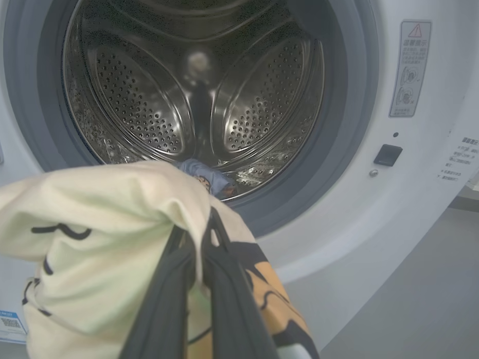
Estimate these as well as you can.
To be at the steel drum at [195, 81], must the warning sticker at [411, 66] go farther from the camera or closer to it?
Farther.
To get the warning sticker at [411, 66] over to the steel drum at [195, 81], would it have to go right or left in the image?
Left.
Along the camera's depth axis, is the blue label at [0, 318] closer or farther than the warning sticker at [411, 66]?
Farther.
Moving the warning sticker at [411, 66] horizontally to reach the blue label at [0, 318]: right or left?
Left.
Going by the picture alone, is the blue label at [0, 318] up or down from the warning sticker at [411, 66]? One word.
Down.
For the steel drum at [195, 81] to reach the blue label at [0, 318], which vertical direction in the image does it need to move?
Down.
